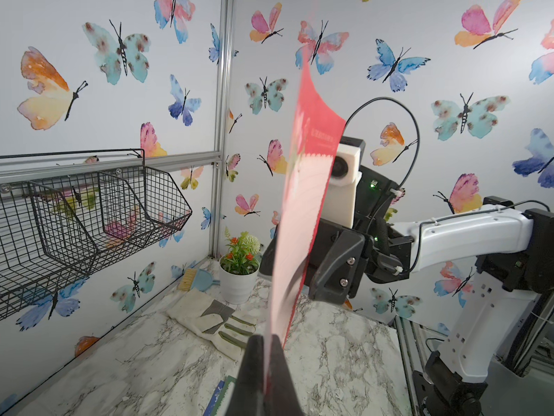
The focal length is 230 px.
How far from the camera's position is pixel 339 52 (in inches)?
27.40

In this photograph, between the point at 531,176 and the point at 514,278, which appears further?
the point at 531,176

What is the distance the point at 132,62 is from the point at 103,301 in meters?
0.533

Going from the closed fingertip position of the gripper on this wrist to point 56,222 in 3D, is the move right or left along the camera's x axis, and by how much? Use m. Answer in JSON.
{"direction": "left", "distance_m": 0.398}

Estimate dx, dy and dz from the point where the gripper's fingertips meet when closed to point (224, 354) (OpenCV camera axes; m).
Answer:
(-0.126, 0.292, 0.476)

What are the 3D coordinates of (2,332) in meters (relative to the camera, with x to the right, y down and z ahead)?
(-0.481, 0.204, 0.365)

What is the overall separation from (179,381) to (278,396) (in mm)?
569

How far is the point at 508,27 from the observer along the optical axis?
586 mm

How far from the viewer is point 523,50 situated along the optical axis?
23.18 inches

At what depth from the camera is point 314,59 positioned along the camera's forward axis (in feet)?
2.359

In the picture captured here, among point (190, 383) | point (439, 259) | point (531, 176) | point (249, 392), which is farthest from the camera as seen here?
point (531, 176)

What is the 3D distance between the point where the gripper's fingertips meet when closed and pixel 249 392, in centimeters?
3.1

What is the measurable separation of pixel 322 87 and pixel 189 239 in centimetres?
66.2

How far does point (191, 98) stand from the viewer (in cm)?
68.7

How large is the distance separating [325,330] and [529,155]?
0.677m

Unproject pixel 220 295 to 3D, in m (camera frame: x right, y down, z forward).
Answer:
(-0.190, 0.274, 0.756)

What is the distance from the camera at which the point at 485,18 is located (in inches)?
23.35

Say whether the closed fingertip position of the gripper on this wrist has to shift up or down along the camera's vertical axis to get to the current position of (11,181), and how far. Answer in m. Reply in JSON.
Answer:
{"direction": "up", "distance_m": 0.090}

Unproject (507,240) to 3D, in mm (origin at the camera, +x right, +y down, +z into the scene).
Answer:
(316, 42, 346)

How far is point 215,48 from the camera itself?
74.0 centimetres

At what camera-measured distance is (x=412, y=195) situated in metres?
0.729

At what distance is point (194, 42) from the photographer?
2.121 ft

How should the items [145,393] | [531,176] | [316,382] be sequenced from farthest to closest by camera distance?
[531,176] → [316,382] → [145,393]

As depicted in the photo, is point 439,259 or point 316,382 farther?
point 316,382

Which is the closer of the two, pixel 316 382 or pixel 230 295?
pixel 316 382

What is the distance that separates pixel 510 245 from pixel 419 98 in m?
0.461

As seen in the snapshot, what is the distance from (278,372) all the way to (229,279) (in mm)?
661
